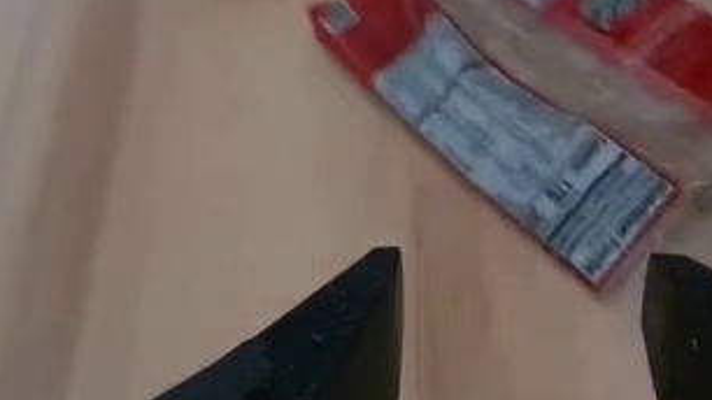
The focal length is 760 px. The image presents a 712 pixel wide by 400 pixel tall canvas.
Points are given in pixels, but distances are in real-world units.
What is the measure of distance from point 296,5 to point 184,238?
0.357ft

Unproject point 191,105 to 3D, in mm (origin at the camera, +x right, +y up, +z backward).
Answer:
(-60, 36, -292)

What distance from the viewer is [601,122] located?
0.755 feet

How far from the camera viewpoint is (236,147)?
10.83 inches

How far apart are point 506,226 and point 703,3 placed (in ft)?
0.39

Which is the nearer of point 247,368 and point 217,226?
point 247,368

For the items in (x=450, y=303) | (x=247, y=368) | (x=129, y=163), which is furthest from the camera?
(x=129, y=163)

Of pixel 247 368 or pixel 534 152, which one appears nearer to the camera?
pixel 247 368

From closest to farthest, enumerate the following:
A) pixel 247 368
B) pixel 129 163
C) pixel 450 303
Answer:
1. pixel 247 368
2. pixel 450 303
3. pixel 129 163

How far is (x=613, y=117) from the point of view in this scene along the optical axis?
9.06 inches

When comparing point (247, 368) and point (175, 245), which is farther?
point (175, 245)

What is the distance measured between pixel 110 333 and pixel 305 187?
75 mm

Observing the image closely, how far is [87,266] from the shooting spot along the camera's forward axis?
26.5 cm

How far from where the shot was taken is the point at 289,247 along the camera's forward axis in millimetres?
247

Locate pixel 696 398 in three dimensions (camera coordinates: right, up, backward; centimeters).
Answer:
(3.9, -2.3, -8.3)

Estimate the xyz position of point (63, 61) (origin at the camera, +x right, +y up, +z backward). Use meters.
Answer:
(-0.118, 0.058, -0.326)

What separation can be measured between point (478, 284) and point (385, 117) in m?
0.08

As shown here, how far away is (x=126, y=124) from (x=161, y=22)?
2.12 inches

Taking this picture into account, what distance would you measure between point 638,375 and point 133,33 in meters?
0.24

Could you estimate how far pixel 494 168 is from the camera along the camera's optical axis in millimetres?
231

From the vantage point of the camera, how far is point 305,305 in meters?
0.09

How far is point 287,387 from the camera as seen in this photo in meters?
0.07

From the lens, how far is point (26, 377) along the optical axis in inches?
9.85
